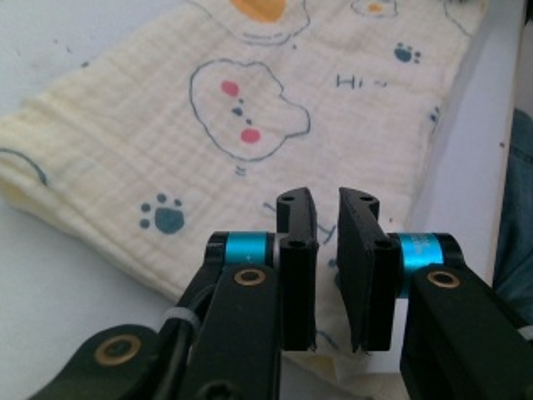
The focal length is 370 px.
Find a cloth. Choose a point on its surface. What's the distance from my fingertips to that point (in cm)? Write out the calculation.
Where the fingertips would meet: pixel (319, 226), depth ≈ 11.4 cm
Cloth: pixel (260, 98), depth ≈ 17.0 cm
Ahead = object depth - fingertip depth = 17.0 - 11.4 = 5.6 cm
Right of the fingertips ≈ -2.3 cm
Down from the fingertips ≈ -5.6 cm
Distance = √(ahead² + right² + down²) = √(5.6² + (-2.3)² + (-5.6)²) = 8.2 cm
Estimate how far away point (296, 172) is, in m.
0.155
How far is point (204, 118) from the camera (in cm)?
15.1
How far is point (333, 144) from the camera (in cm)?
16.7
